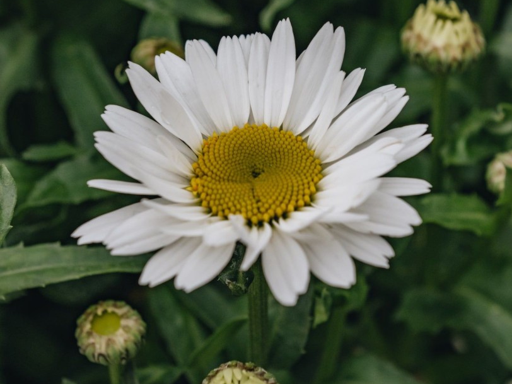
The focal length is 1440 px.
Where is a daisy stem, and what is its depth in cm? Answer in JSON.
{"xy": [439, 126], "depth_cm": 34.1}
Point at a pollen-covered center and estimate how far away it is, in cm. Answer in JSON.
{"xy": [255, 174], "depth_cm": 29.3}
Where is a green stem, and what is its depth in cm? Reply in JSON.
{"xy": [324, 371], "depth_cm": 33.9}
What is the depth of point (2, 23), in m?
0.405
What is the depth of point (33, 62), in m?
0.383
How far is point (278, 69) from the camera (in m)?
0.300
